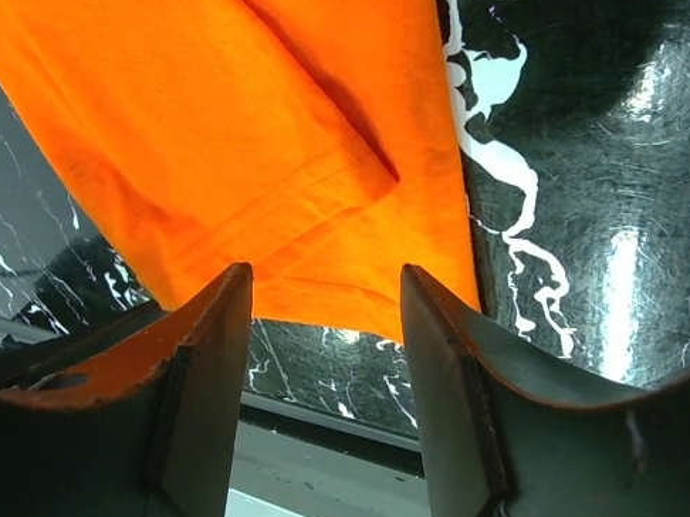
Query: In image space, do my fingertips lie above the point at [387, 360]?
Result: Yes
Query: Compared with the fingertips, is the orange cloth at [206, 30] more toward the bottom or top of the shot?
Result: Top
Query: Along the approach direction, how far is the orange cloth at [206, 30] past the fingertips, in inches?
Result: Roughly 2.5in
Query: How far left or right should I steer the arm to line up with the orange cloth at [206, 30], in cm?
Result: 3.5cm to the left
